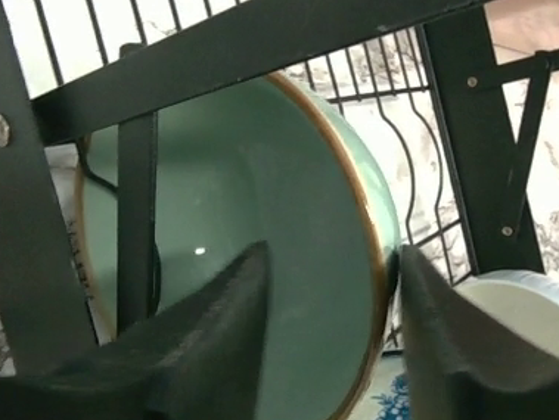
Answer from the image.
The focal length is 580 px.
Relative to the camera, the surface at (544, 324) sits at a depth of 27 cm.
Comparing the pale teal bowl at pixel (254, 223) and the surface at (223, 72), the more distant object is the pale teal bowl at pixel (254, 223).
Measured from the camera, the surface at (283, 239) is 19 cm away.
